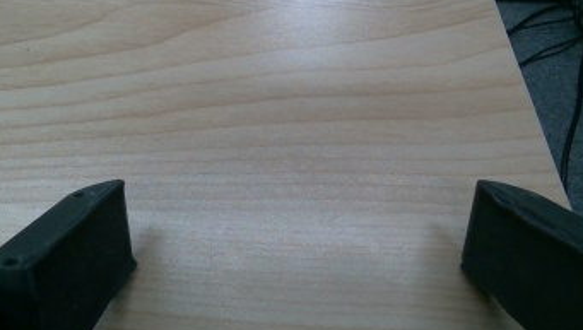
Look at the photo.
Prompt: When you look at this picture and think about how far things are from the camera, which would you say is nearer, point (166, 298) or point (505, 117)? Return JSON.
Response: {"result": "point (166, 298)"}

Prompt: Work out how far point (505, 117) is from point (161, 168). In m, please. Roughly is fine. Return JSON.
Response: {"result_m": 0.11}

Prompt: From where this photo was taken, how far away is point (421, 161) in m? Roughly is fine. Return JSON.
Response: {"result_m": 0.12}

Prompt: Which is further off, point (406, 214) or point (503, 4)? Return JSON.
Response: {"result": "point (503, 4)"}

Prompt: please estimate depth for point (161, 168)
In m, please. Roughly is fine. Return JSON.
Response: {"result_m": 0.11}

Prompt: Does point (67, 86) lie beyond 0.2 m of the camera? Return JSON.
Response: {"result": false}

